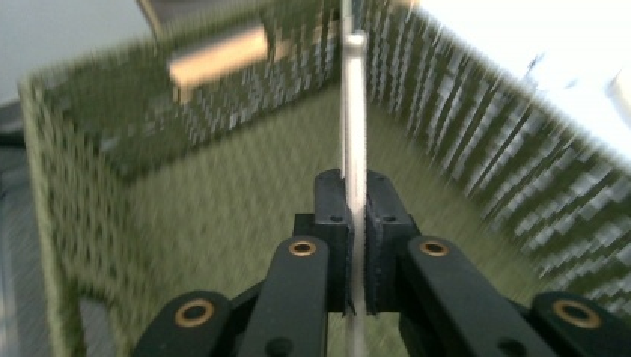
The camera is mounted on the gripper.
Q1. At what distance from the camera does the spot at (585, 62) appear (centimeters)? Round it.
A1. About 36 centimeters.

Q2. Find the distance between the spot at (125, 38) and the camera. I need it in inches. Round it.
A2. The spot at (125, 38) sits about 47 inches away.

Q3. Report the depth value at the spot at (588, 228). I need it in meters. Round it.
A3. Looks like 0.18 meters.

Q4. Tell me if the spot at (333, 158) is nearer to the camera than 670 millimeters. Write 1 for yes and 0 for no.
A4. 1

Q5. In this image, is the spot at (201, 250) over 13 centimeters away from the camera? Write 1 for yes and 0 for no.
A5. 1

